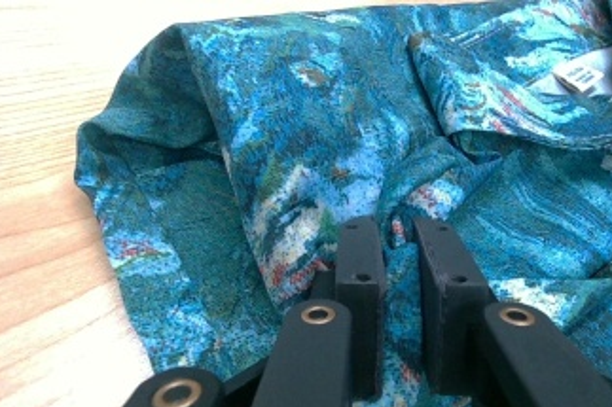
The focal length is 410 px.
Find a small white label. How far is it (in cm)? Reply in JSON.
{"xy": [576, 76], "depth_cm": 17.7}
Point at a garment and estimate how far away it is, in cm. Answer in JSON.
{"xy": [288, 123], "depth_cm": 9.0}
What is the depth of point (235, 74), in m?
0.087
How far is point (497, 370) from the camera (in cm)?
6.4
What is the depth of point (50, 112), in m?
0.120
